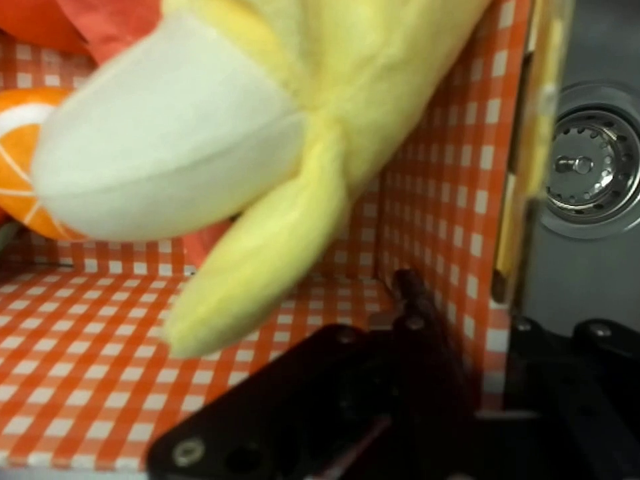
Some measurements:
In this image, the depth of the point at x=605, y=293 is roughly 372 millimeters.
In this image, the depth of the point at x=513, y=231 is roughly 105 millimeters.
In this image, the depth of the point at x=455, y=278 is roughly 131 millimeters.
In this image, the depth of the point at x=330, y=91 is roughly 114 millimeters.
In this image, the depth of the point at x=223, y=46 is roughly 114 millimeters.
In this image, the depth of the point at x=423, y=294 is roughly 146 millimeters.
